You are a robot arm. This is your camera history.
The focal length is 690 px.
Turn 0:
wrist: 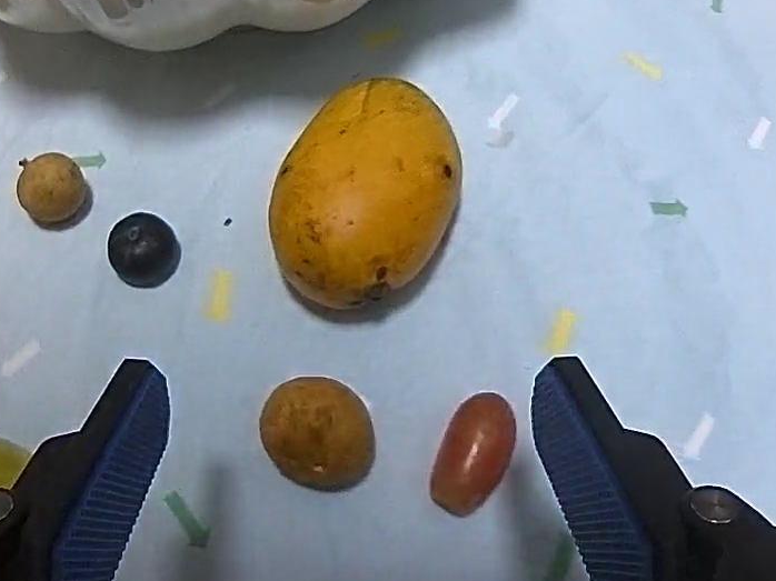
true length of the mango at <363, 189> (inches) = 3
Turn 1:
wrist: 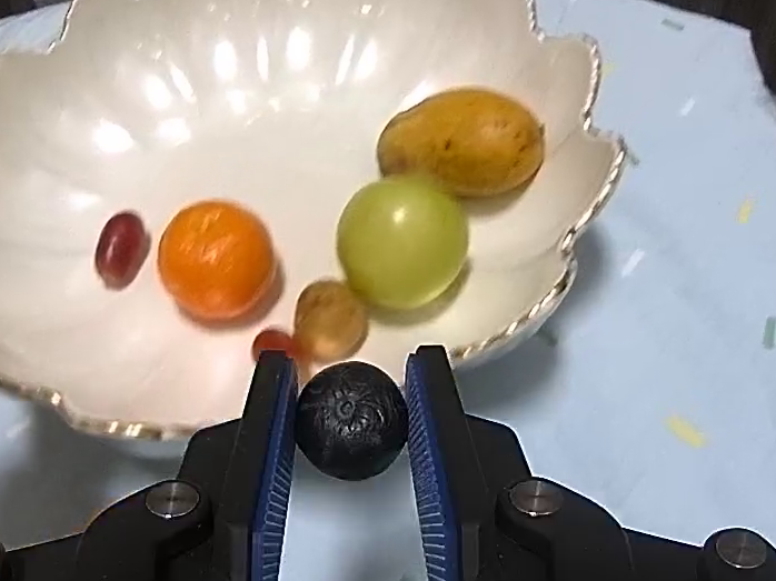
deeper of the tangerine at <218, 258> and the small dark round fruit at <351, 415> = tangerine
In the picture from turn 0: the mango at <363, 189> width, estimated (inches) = 2
